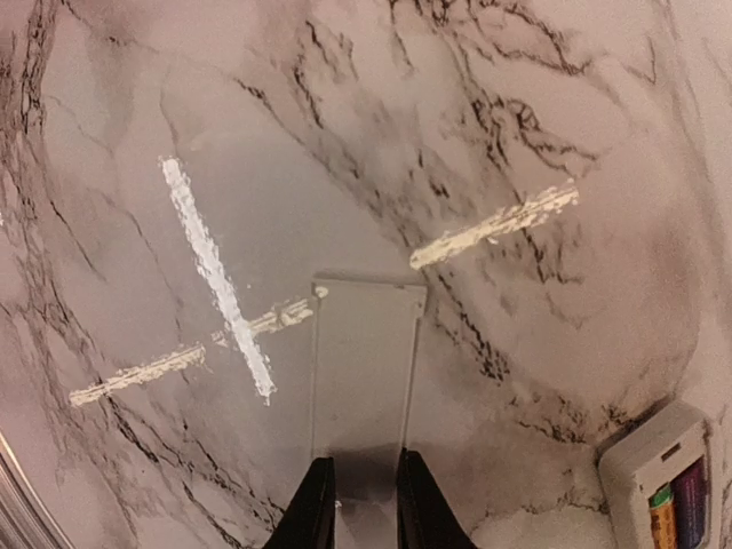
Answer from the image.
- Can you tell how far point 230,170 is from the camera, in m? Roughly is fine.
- 0.09 metres.
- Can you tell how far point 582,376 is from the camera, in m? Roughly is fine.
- 0.09 metres.
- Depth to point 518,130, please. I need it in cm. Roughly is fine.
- 9 centimetres.
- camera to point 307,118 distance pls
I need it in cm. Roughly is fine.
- 9 centimetres.
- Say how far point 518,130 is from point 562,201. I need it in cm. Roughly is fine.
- 2 centimetres.
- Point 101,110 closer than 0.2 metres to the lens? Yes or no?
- Yes.
